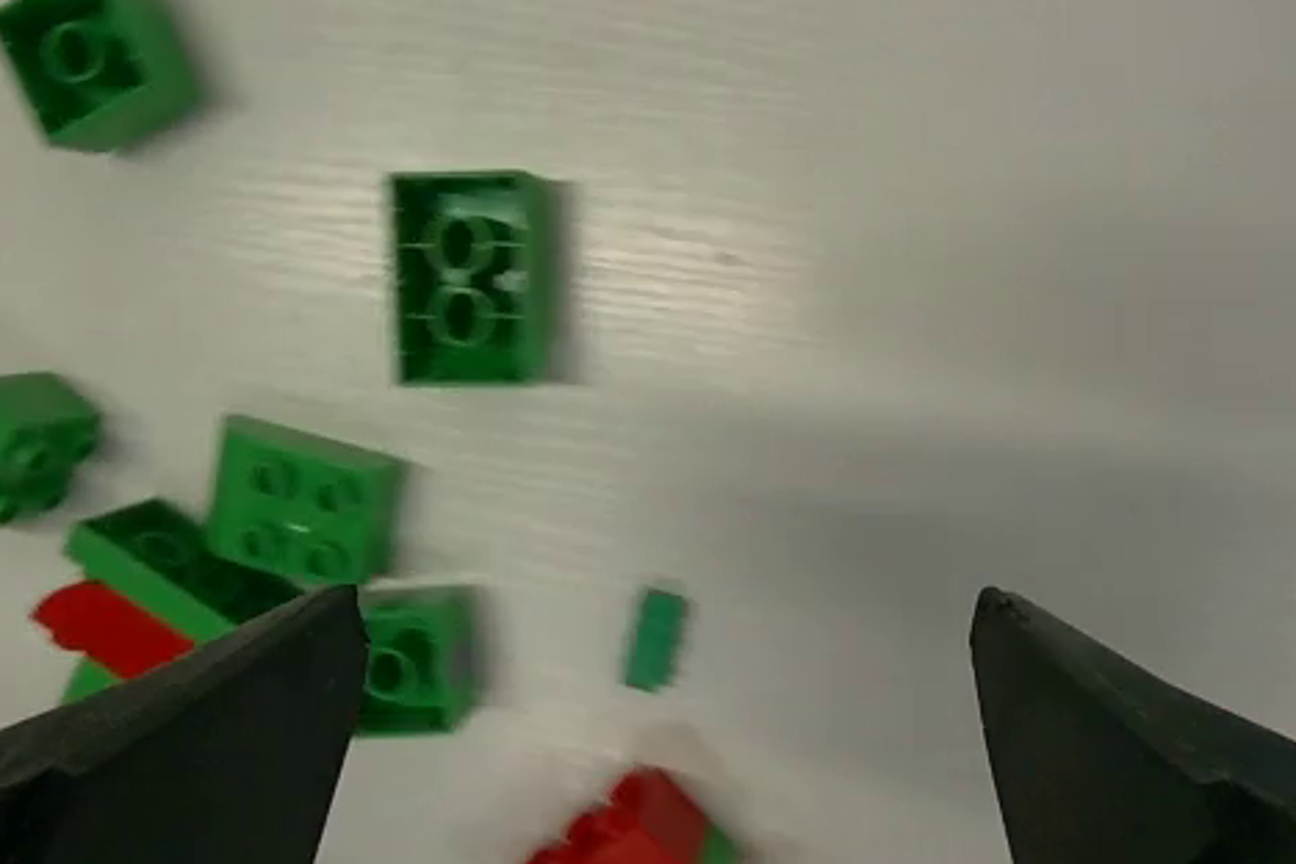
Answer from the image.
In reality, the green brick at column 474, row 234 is 3.7 cm wide.
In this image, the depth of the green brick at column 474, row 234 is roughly 24.6 cm.
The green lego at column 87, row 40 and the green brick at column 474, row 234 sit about 10.1 cm from each other.
